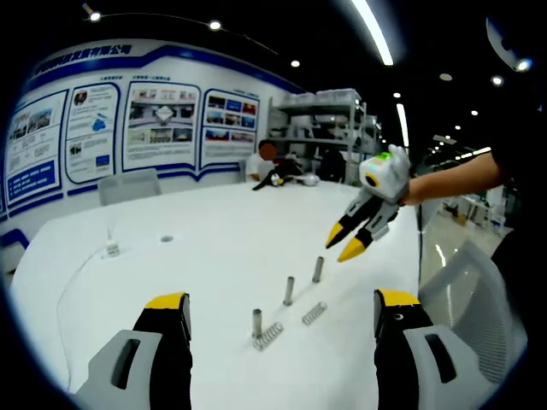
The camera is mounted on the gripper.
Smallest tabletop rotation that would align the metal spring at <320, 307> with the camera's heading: 46°
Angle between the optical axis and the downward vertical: 73°
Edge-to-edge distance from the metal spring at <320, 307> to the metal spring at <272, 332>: 4cm
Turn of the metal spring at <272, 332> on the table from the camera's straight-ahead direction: 36°
